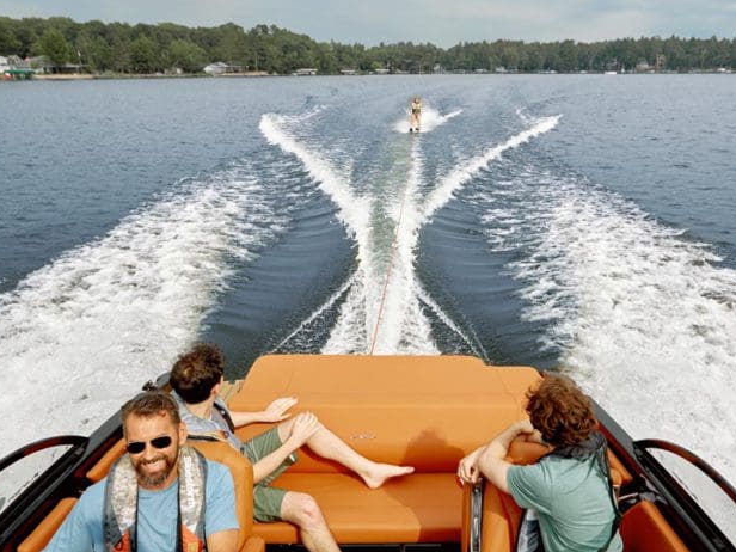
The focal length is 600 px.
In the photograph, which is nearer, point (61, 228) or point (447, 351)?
point (447, 351)

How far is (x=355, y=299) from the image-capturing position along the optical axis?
8.15m

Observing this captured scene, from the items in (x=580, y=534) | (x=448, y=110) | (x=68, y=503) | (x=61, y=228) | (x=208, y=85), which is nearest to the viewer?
(x=580, y=534)

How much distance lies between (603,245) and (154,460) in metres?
9.52

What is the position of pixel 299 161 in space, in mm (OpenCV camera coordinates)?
(-1893, -3219, 17096)

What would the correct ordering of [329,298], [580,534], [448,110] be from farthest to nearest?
[448,110] > [329,298] > [580,534]

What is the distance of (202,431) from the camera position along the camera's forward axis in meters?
2.89

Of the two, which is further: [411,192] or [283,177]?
[283,177]

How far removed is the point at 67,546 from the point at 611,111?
38056 millimetres

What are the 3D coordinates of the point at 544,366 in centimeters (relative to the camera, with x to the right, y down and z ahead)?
(196, 99, 655)

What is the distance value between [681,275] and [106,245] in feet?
31.9

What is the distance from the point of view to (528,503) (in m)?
2.23

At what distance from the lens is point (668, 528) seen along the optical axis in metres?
2.58

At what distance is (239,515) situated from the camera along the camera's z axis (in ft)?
8.64

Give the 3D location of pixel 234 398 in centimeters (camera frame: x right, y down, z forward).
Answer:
(-87, 81, 406)

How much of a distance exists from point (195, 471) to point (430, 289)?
6340 mm

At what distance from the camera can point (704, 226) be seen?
476 inches

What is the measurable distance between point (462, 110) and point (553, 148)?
8664 mm

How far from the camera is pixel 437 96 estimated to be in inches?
1424

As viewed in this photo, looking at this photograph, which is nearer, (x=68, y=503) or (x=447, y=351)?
(x=68, y=503)

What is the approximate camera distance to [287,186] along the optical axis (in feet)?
47.6

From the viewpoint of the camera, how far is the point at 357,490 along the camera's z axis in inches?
141

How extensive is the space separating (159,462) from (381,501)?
154cm
